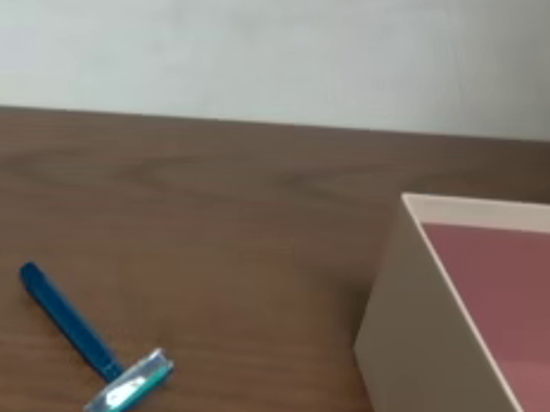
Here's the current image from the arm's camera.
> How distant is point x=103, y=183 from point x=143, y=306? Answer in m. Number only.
0.133
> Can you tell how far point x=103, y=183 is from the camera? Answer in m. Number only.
0.503
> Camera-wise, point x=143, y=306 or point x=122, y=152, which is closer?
point x=143, y=306
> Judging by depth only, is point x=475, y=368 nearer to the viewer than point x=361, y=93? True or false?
True
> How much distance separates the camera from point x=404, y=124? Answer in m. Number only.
0.672
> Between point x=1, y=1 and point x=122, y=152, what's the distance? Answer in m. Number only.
0.144
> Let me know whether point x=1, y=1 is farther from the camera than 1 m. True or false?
False
